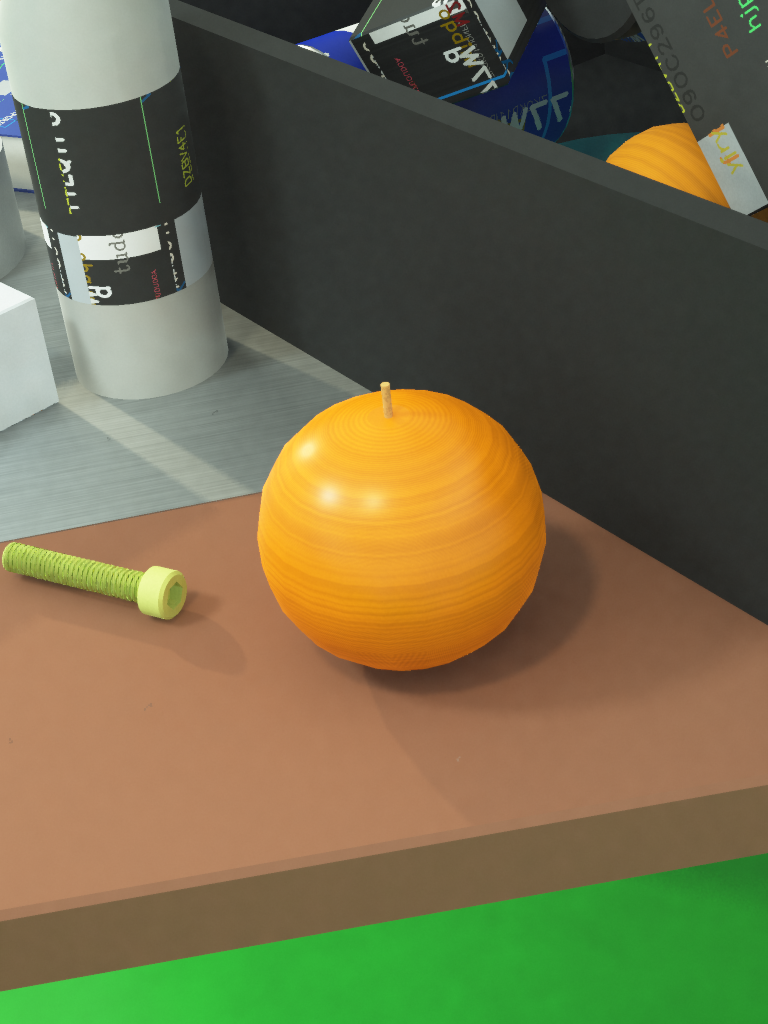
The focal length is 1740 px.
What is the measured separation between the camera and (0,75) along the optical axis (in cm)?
88.8

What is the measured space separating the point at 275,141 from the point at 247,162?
2.6 centimetres

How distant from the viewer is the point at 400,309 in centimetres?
60.4

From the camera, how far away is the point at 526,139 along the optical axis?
0.52 m

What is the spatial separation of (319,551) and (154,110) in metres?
0.21

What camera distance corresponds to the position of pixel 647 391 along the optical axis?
1.675ft

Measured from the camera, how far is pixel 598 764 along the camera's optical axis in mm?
470

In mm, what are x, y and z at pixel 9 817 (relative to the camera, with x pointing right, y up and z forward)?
(-102, -83, 476)

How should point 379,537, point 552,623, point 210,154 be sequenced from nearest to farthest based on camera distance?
point 379,537 < point 552,623 < point 210,154

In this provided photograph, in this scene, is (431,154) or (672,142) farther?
(672,142)

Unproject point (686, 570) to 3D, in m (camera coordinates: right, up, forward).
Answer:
(0.092, -0.018, 0.532)

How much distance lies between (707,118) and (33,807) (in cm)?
30.6

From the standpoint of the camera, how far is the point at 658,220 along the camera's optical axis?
47.5cm

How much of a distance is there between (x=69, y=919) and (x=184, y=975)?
38.26 inches

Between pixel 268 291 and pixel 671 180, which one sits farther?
pixel 268 291

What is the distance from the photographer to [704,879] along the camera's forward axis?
1.41 metres

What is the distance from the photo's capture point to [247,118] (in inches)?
25.02
